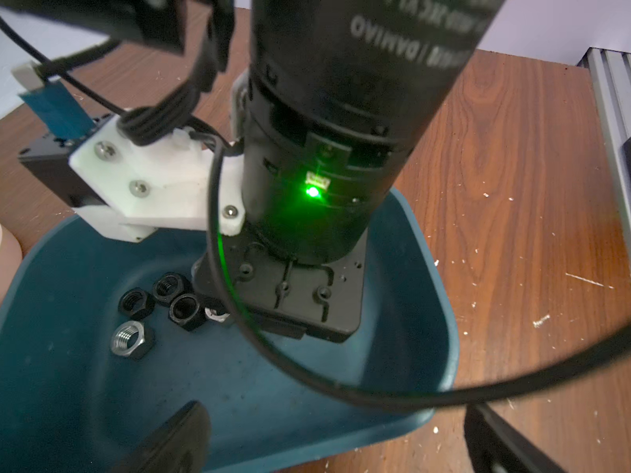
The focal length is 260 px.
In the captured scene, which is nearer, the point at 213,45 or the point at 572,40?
the point at 213,45

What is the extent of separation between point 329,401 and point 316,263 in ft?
0.37

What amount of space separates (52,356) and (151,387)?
0.06 meters

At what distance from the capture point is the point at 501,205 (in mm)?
259

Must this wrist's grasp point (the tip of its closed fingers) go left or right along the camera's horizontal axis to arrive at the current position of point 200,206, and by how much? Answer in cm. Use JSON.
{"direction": "left", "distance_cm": 5.4}

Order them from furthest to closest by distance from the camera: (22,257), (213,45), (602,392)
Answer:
1. (22,257)
2. (602,392)
3. (213,45)

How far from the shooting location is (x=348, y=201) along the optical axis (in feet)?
0.29

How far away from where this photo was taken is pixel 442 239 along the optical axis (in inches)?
9.52

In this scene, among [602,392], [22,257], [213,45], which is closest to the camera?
[213,45]

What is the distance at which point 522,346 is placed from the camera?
18.8cm

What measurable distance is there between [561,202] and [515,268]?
0.10 meters

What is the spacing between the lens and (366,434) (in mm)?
113

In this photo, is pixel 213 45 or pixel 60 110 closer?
pixel 213 45

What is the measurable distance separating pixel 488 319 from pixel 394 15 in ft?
0.71

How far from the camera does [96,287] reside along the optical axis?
0.692 ft

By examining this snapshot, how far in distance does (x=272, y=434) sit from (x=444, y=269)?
0.591 ft

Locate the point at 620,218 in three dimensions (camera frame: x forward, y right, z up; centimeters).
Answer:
(24.6, 30.4, 1.8)

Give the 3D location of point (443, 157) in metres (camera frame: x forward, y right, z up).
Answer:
(0.298, 0.146, 0.083)

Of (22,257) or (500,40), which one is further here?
(500,40)

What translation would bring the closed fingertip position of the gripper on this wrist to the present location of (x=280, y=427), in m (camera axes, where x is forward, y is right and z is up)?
(0.079, -0.029, -0.061)

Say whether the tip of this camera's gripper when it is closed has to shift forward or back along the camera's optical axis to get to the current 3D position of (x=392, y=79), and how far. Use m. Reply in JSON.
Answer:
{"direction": "back", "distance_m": 0.030}

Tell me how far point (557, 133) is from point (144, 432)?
19.41 inches

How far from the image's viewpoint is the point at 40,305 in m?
0.17

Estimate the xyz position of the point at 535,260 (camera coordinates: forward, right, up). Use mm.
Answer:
(226, 199, -20)

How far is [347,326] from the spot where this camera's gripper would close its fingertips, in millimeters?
28

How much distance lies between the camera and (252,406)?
17.8 centimetres

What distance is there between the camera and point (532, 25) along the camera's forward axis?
39.5 cm
